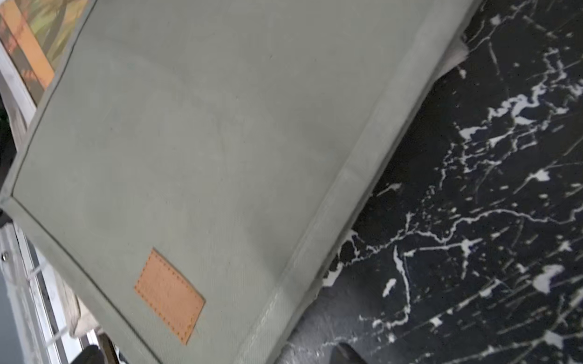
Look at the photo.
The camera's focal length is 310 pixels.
Question: I want to know how far the spot at pixel (269, 265) is from the camera.
A) 37 mm
B) 157 mm
C) 77 mm
Answer: B

Question: Q: distance between the spot at pixel (47, 304) and the spot at pixel (122, 122)?
A) 192 mm
B) 118 mm
C) 313 mm
Answer: A

Question: depth of the spot at pixel (47, 304)
A) 247 mm
B) 66 mm
C) 477 mm
D) 127 mm
Answer: A

Question: Which one is deeper in the image, the spot at pixel (282, 334) or the spot at pixel (484, 181)?
A) the spot at pixel (484, 181)
B) the spot at pixel (282, 334)
Answer: A

